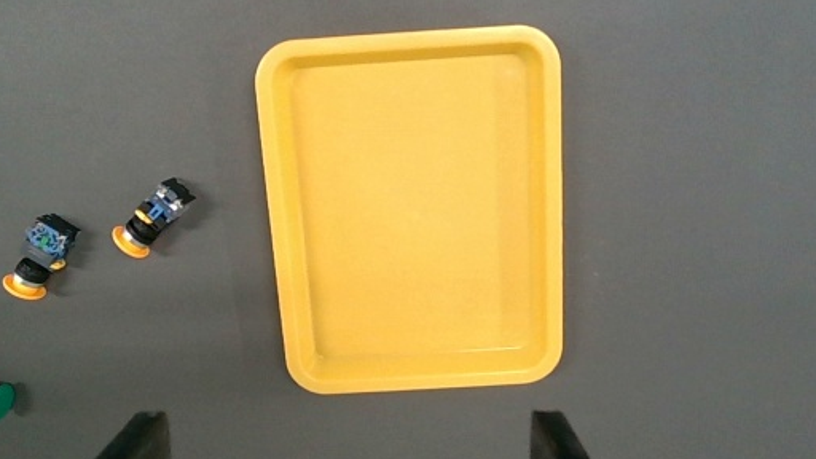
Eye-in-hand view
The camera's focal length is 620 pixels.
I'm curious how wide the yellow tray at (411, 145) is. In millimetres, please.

264

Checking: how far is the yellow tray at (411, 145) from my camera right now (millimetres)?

574

